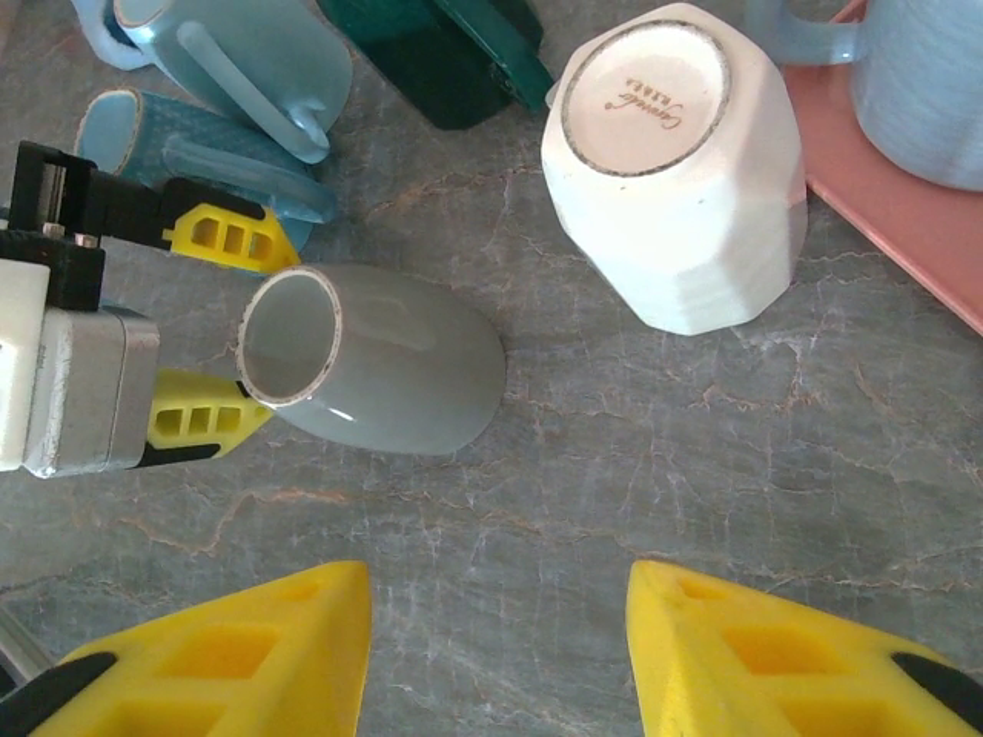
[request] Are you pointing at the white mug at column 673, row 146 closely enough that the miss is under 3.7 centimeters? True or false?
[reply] False.
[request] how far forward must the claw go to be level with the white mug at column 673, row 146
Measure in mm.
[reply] Approximately 97 millimeters.
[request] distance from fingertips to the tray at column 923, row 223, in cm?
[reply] Approximately 22 centimeters.
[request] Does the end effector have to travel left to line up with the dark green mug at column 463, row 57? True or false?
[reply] True.
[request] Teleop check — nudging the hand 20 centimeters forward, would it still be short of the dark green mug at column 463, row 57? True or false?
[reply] True.
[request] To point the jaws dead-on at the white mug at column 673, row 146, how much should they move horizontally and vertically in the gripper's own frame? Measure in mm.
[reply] Right: 46 millimeters and up: 55 millimeters.
